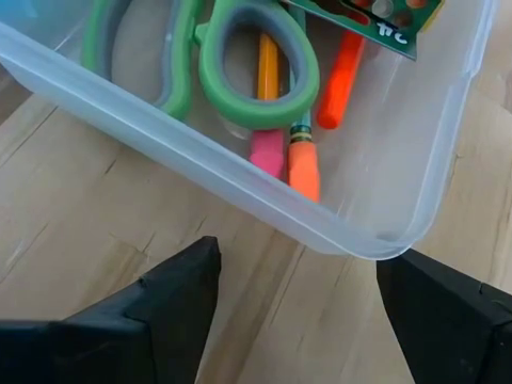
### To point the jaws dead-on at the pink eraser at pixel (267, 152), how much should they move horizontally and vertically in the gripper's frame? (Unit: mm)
Left 12mm; up 30mm

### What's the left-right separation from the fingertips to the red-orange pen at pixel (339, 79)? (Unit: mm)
Right 15mm

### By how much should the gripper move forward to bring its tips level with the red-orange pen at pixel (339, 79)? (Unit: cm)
4.1cm

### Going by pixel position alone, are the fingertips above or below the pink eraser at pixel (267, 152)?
Below

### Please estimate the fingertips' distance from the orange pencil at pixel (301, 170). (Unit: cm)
2.7cm

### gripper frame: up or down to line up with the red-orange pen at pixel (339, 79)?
Up

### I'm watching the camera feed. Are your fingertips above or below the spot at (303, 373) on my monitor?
Above

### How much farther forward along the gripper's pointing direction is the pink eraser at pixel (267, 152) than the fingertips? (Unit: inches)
0.6in

